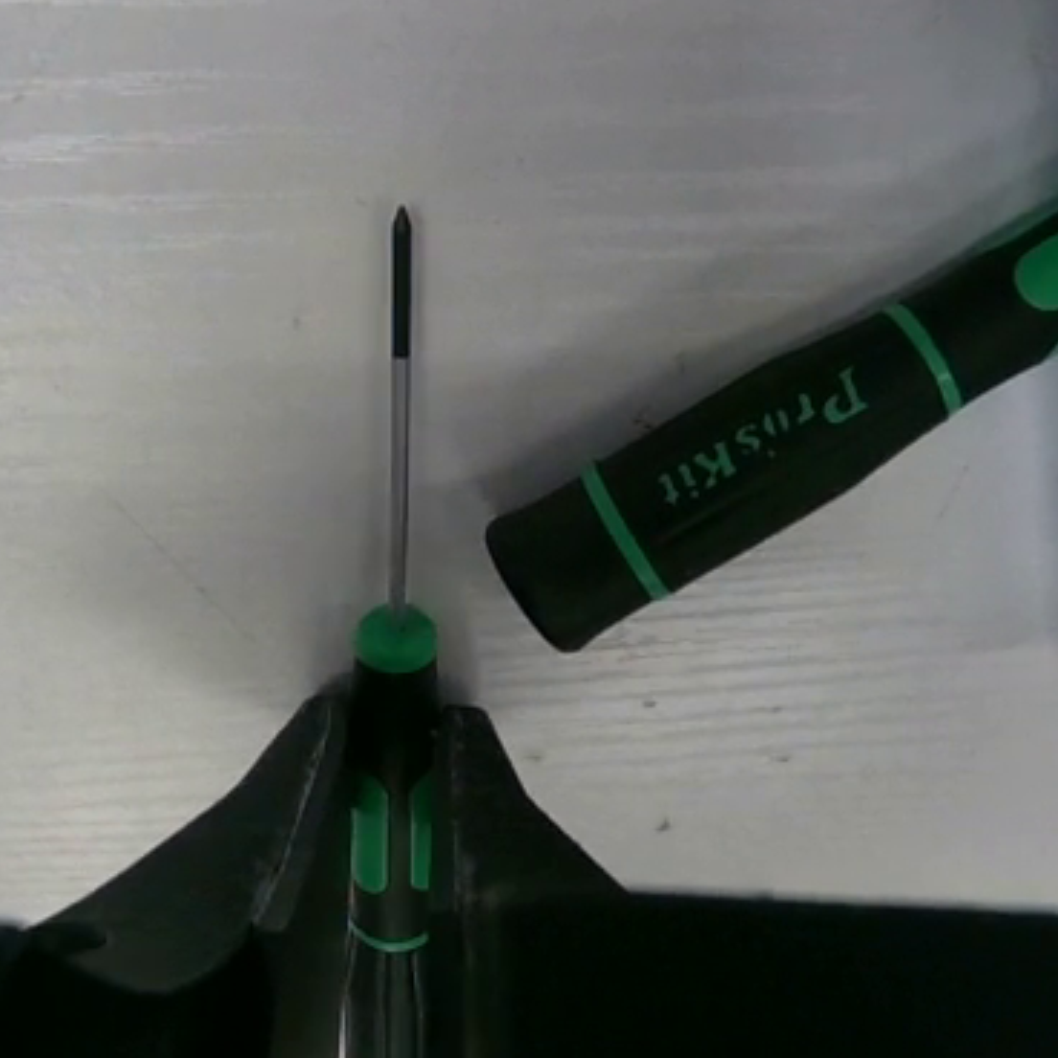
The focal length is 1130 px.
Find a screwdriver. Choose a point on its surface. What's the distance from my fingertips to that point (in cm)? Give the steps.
Where the fingertips would meet: pixel (388, 725), depth ≈ 14.9 cm
Screwdriver: pixel (792, 435), depth ≈ 11.3 cm
Forward = object depth - fingertip depth = 11.3 - 14.9 = -3.6 cm
Right of the fingertips ≈ 4.2 cm
Down from the fingertips ≈ -3.3 cm
Straight-line distance = √(forward² + right² + down²) = √((-3.6)² + 4.2² + (-3.3)²) = 6.4 cm
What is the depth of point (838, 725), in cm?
15.3
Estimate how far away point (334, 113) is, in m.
0.102
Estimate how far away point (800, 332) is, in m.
0.118
